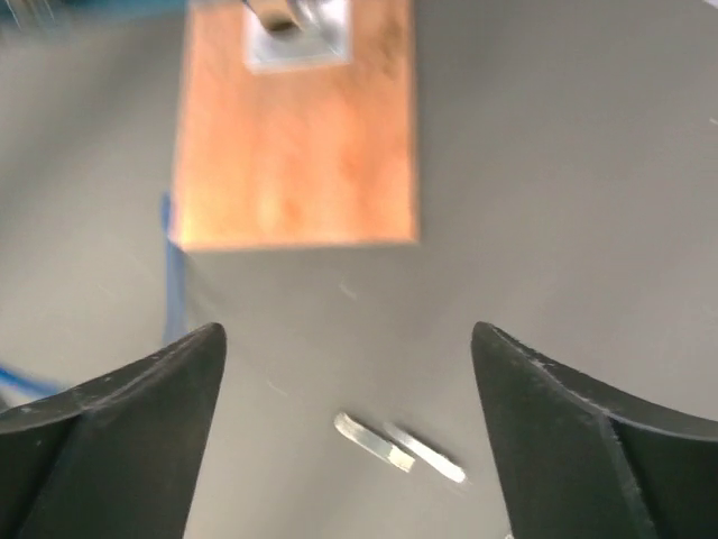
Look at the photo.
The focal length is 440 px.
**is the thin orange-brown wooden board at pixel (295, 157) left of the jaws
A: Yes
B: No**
A: Yes

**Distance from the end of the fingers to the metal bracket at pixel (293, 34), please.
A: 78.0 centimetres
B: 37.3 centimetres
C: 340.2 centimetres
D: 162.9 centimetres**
B: 37.3 centimetres

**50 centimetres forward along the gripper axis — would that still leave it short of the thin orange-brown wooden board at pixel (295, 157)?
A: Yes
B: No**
B: No

